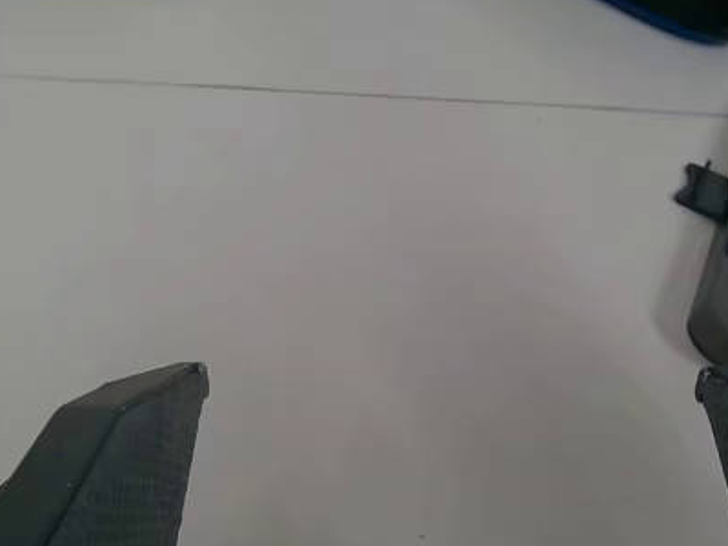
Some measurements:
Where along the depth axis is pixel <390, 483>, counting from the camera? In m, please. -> 0.169 m.
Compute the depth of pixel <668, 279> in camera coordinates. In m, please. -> 0.260 m.
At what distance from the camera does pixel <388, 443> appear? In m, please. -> 0.178 m.
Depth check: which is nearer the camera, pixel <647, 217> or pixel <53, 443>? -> Pixel <53, 443>.
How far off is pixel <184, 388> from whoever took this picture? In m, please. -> 0.094 m.
